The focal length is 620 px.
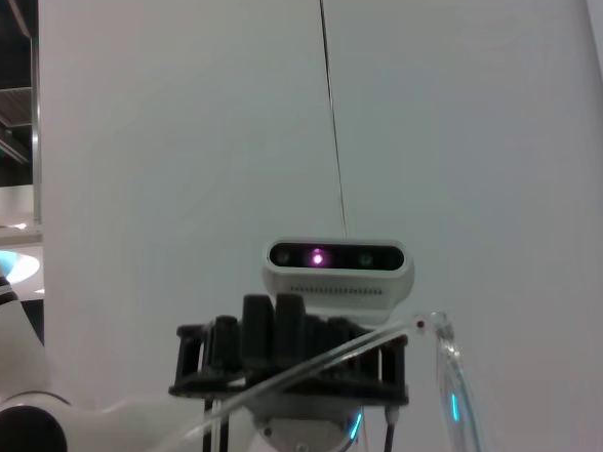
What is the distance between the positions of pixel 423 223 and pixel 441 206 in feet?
0.114

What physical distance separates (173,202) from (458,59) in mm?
438

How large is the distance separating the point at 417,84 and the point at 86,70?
17.92 inches

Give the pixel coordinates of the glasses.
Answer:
(446, 376)

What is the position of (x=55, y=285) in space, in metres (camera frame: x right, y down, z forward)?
(-0.323, 0.078, 0.829)

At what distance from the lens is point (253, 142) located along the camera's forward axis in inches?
33.45

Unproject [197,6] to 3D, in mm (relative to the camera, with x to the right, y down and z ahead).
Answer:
(-144, -305, 876)

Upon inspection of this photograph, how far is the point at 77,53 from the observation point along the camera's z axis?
871 mm

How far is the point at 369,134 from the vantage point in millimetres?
849

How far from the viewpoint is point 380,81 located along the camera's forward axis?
2.821 ft

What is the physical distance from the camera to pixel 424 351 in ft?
2.649

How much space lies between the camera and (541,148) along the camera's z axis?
0.846 m

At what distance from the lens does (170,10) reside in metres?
0.876

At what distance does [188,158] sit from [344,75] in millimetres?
243

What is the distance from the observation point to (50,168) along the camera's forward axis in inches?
33.59
